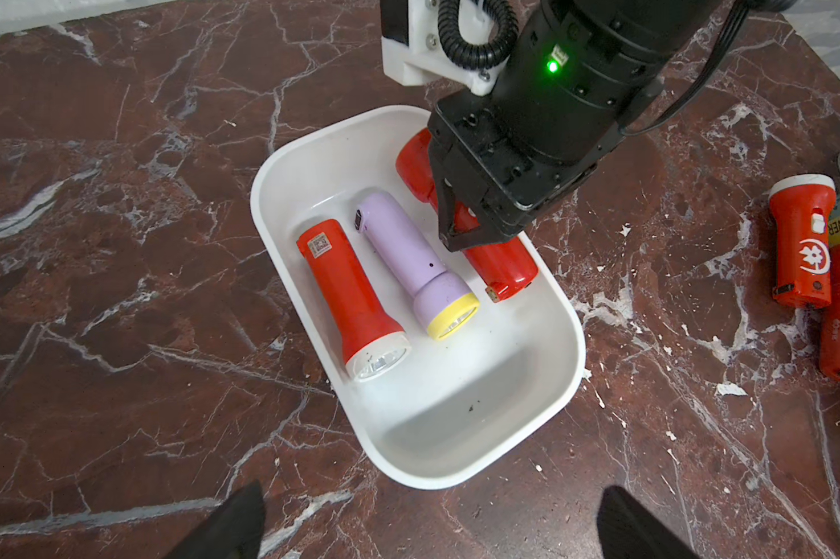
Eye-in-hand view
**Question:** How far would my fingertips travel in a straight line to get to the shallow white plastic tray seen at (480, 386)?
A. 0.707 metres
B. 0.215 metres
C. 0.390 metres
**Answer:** B

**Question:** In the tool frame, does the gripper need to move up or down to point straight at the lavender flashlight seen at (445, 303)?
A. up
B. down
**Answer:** B

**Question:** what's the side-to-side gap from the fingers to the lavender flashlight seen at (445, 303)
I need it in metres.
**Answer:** right: 0.012 metres

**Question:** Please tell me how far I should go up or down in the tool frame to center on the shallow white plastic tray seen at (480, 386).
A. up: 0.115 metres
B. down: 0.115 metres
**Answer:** B

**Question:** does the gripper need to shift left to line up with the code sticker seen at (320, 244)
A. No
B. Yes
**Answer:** B

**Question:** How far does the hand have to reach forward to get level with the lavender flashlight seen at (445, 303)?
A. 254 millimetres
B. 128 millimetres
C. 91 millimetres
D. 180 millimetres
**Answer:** D

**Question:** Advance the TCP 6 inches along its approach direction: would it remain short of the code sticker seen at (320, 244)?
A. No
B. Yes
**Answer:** B

